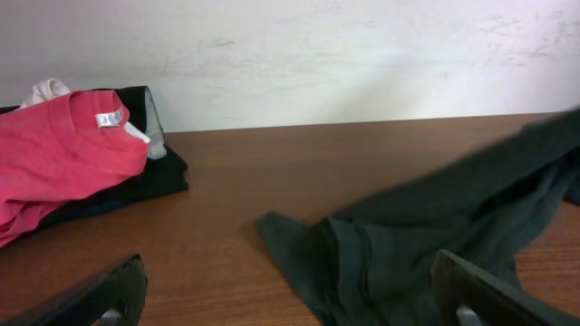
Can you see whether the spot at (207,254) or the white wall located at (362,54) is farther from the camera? The white wall located at (362,54).
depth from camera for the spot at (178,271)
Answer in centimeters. Approximately 30.9 cm.
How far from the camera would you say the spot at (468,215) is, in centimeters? Approximately 37.4 cm.
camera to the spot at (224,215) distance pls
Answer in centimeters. Approximately 38.8 cm.
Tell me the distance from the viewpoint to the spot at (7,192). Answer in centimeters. Approximately 30.1 cm.
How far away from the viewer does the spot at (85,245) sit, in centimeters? Approximately 34.0 cm.
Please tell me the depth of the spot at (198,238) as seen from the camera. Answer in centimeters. Approximately 35.0 cm.
